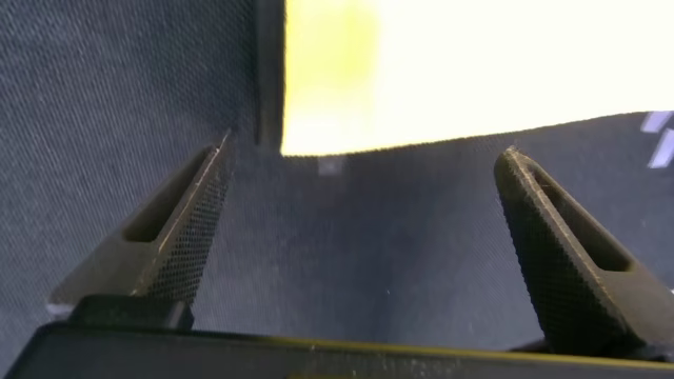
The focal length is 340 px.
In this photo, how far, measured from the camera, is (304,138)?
0.133 meters

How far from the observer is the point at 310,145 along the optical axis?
0.135m

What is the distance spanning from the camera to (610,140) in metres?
0.194

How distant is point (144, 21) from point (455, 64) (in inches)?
4.48

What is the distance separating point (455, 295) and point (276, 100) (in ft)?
0.549

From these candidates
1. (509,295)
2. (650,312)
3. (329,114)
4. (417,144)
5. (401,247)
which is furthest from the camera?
(509,295)

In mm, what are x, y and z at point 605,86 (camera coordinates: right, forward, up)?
(138, 170, 51)

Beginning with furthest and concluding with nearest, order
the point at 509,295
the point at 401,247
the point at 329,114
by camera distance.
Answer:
1. the point at 509,295
2. the point at 401,247
3. the point at 329,114

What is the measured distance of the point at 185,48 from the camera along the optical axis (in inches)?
4.33

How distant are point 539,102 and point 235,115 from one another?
0.141 metres

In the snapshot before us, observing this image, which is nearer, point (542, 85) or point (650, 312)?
point (650, 312)

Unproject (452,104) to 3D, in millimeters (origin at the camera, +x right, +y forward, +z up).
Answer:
(53, 147, 36)

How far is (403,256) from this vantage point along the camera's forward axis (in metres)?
0.184

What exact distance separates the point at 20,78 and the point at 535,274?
0.160 meters

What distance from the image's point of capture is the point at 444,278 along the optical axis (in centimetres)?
20.4

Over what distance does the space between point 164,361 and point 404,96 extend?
12.2cm

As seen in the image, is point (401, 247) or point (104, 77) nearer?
point (104, 77)

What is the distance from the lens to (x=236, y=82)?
0.120 meters

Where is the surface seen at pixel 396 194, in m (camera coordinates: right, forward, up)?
(0.032, 0.164, -0.003)

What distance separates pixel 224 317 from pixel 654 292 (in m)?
0.158

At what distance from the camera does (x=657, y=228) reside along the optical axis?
0.260 metres

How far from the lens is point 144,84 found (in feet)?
0.365

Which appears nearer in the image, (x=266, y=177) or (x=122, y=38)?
(x=122, y=38)
